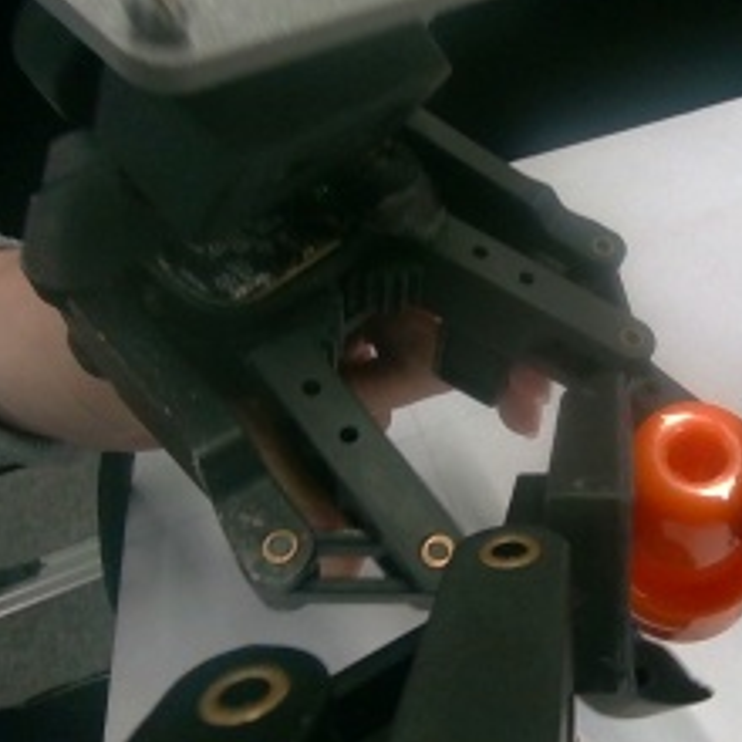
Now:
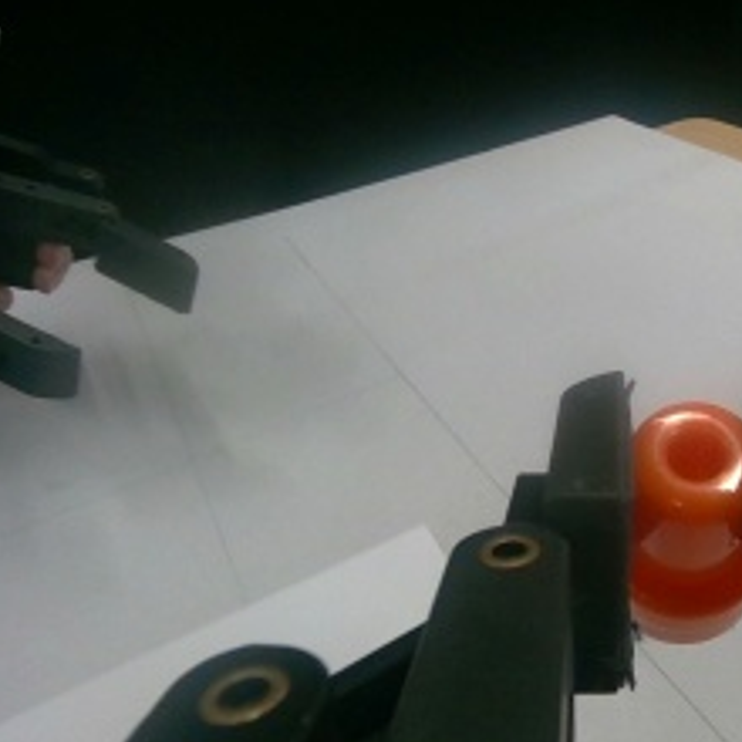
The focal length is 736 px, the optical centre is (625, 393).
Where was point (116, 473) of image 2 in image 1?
hidden
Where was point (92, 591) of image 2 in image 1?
hidden
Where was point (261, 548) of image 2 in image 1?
hidden
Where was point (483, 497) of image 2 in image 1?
out of view
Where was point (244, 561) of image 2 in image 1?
hidden
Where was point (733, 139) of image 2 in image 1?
out of view
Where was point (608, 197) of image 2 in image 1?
out of view
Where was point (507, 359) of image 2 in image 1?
out of view
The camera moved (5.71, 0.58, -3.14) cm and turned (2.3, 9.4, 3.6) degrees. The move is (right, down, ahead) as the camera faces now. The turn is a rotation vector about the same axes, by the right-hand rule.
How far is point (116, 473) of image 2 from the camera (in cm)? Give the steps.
In image 1: hidden, so can't triangulate
Estimated depth ≈ 29.5 cm
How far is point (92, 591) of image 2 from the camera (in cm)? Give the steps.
In image 1: hidden, so can't triangulate
Estimated depth ≈ 24.8 cm
